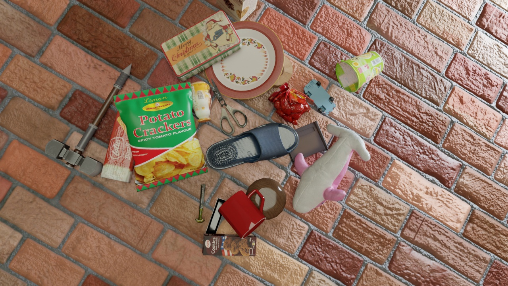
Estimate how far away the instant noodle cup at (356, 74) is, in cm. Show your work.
Opposite edges: (339, 83), (379, 54)
Physical span parallel to the image plane ≈ 14.1 cm
Span in the image = √((379 − 339)² + (83 − 54)²) = 49 px
Focal length ≈ 360 px
Depth = focal length × physical span / span in the image = 360 × 14.1 / 49 = 103.6 cm
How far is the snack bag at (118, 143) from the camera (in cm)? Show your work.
Opposite edges: (118, 111), (101, 177)
Physical span parallel to the image plane ≈ 18.3 cm
Span in the image = √((118 − 101)² + (177 − 111)²) = 68 px
Depth = focal length × physical span / span in the image = 360 × 18.3 / 68 = 96.9 cm
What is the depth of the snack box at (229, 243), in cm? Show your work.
Opposite edges: (202, 244), (255, 246)
Physical span parallel to the image plane ≈ 14.3 cm
Span in the image = √((255 − 202)² + (246 − 244)²) = 53 px
Depth = focal length × physical span / span in the image = 360 × 14.3 / 53 = 97.1 cm
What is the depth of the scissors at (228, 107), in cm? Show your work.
Opposite edges: (208, 82), (247, 123)
Physical span parallel to the image plane ≈ 15.7 cm
Span in the image = √((247 − 208)² + (123 − 82)²) = 57 px
Depth = focal length × physical span / span in the image = 360 × 15.7 / 57 = 99.2 cm
